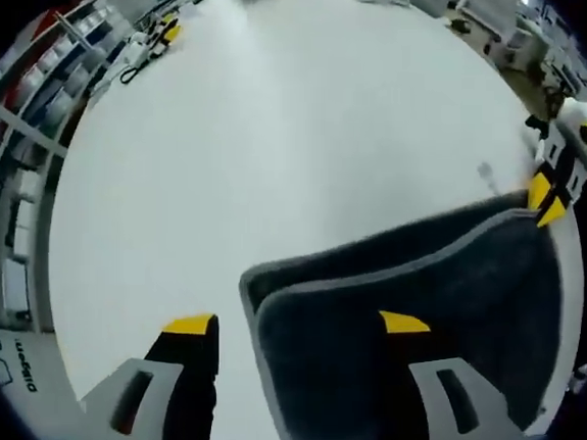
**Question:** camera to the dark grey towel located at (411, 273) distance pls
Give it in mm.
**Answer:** The depth is 142 mm.

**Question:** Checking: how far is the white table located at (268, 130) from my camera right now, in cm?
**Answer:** Roughly 21.6 cm from the viewpoint.

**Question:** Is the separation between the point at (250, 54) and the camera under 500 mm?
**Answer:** Yes

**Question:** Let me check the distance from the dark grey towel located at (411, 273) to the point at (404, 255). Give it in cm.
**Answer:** My estimate is 1.5 cm.

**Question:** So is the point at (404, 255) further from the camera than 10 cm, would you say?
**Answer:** Yes

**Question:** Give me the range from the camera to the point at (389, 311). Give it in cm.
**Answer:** The depth is 13.4 cm.

